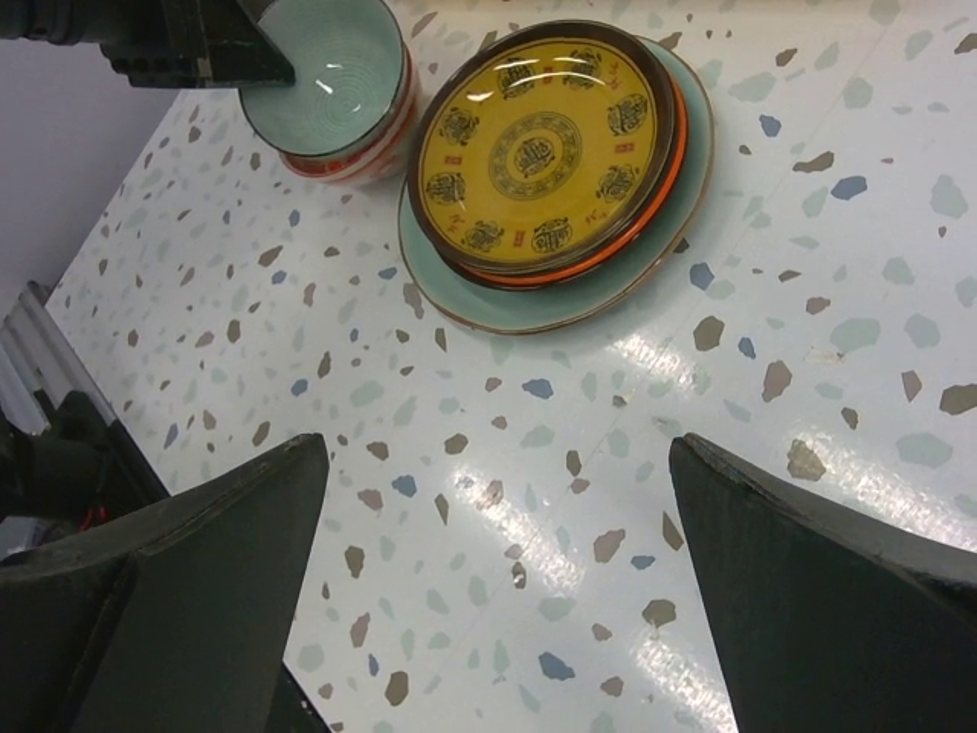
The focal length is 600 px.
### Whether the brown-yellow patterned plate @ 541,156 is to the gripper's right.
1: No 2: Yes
2

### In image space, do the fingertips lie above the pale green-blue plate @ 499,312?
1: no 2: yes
1

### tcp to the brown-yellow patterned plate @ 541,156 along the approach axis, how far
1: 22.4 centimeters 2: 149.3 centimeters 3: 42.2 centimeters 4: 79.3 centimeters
1

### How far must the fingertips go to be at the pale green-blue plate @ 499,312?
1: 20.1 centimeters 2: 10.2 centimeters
1

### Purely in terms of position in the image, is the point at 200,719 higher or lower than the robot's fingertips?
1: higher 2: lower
2

